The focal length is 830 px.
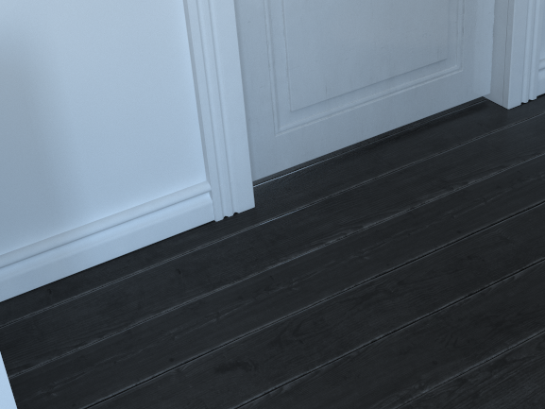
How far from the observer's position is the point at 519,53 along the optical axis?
2573 millimetres

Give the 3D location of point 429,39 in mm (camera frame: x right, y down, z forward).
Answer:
(468, -493, 2467)

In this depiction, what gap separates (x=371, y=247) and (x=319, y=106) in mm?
477

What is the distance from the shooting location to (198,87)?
2.04 m

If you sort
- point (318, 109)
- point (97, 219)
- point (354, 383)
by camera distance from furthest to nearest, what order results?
point (318, 109) → point (97, 219) → point (354, 383)

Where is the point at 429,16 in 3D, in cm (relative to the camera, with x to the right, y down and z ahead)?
(46, -55, 243)

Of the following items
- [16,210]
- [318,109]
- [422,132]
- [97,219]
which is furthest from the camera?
[422,132]

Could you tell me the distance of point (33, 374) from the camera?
1.84 metres

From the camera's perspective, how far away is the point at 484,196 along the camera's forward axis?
228 cm

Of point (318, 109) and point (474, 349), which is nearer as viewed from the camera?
point (474, 349)

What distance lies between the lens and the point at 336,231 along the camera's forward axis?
2194 millimetres

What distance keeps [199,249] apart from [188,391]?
48 centimetres

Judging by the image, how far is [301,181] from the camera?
2.40 metres

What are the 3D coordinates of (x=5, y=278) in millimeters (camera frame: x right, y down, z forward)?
(-649, 178, 2024)

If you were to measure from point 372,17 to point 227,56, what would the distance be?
511 mm

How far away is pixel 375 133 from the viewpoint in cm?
253

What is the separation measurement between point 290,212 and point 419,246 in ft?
1.21

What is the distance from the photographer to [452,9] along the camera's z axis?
97.3 inches

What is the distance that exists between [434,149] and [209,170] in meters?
0.72

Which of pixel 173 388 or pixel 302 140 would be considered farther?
pixel 302 140

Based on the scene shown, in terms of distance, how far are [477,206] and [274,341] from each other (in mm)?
713

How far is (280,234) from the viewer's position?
220 cm

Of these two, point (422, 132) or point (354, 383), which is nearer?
point (354, 383)
